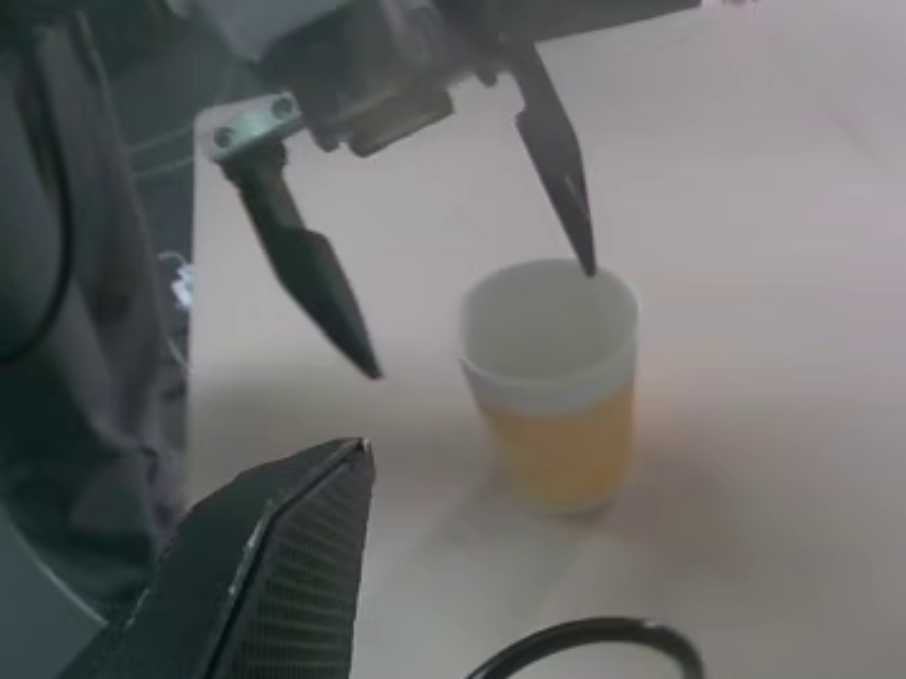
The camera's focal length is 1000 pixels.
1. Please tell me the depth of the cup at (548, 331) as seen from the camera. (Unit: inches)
I'd say 14.9 in.
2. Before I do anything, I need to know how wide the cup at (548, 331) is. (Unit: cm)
That'd be about 5.6 cm.
